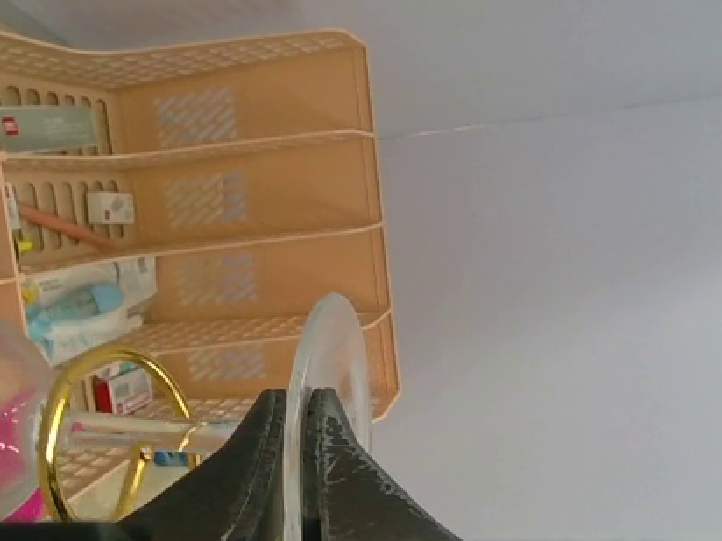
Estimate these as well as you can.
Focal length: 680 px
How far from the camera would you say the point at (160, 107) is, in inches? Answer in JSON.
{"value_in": 26.0}
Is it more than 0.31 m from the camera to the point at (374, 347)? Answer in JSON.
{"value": true}
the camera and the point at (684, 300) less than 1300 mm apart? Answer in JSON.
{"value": true}
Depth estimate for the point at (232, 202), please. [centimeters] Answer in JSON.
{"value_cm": 66.1}
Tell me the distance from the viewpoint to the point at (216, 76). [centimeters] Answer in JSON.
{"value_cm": 64.0}
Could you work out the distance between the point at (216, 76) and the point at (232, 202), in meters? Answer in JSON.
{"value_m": 0.119}
